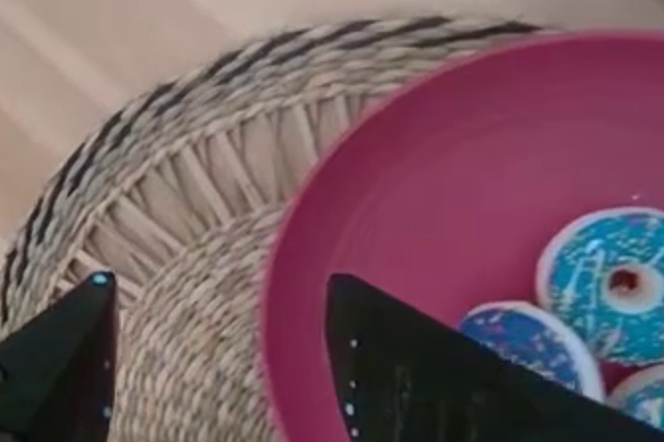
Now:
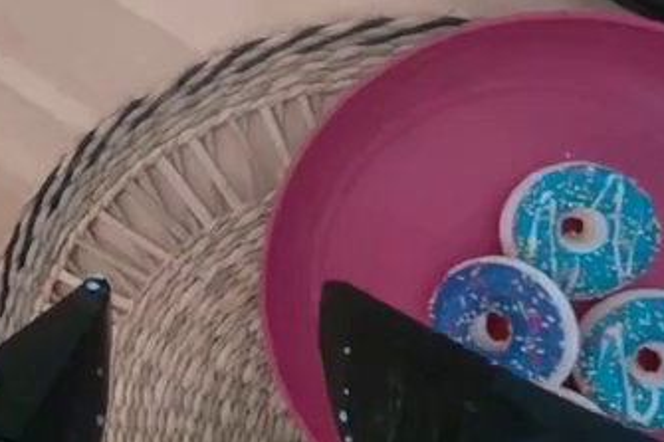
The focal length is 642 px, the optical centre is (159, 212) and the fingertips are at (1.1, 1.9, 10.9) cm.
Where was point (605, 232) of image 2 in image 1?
[660, 294]
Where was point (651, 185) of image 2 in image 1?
out of view
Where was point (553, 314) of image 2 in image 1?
[574, 380]
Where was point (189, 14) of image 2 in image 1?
out of view
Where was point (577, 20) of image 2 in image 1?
[656, 43]
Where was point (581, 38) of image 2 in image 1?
[658, 64]
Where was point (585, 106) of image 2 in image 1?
[658, 144]
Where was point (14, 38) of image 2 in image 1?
[55, 10]
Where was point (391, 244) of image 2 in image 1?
[412, 271]
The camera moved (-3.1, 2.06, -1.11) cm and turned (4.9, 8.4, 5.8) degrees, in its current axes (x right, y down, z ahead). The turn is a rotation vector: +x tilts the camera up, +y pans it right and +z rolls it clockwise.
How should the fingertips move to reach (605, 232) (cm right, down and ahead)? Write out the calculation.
Same point in image 1: (660, 294)
Lens distortion: small
Corrected for the turn = (660, 294) rotated by (-4.9, -8.4, -5.8) degrees = (535, 297)
Disparity in x = 535 - 605 = -70 px
Pixels from centre = 535 - 159 = 376 px
Depth = (focal length · move right - pixels from centre · move ahead) / disparity = (642 · (-3.1) - 376 · (-1.11)) / (-70) = (-1990.2 - (-417.36)) / (-70) = -1572.84 / (-70) = 22.5 cm
Right of the camera = (x - centre x) · depth / focal length = (605 - 159) · 22.5 / 642 = 15.6 cm
Down from the camera = (y - centre y) · depth / focal length = (232 - 212) · 22.5 / 642 = 0.7 cm
Offset = (right, down, depth) - fingertips = (15.6, 0.7, 22.5) - (1.1, 1.9, 10.9) = (14.5, -1.2, 11.6) cm
If I closed now, would that point be between the fingertips? no
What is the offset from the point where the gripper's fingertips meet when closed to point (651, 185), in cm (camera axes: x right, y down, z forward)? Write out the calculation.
Same point in image 1: out of view, so can't triangulate
Estimated depth ≈ 22.4 cm
Right of the camera ≈ 17.4 cm
Down from the camera ≈ -0.9 cm
Offset = (right, down, depth) - fingertips = (17.4, -0.9, 22.4) - (1.1, 1.9, 10.9) = (16.3, -2.8, 11.5) cm
If I closed now, would that point be between the fingertips? no
